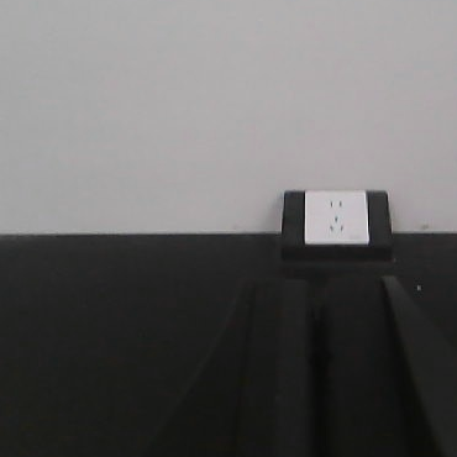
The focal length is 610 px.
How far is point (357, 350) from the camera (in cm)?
9.6
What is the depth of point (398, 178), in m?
0.86
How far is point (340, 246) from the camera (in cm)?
79.6
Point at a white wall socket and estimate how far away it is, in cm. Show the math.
Pixel: (335, 215)
Edges: (304, 217), (367, 217)
Size in pixels = 367 − 304 = 63 px
True size ≈ 8.5 cm
Distance from the camera = focal length × true size ÷ size in pixels = 610 × 8.5 ÷ 63 = 82.3 cm
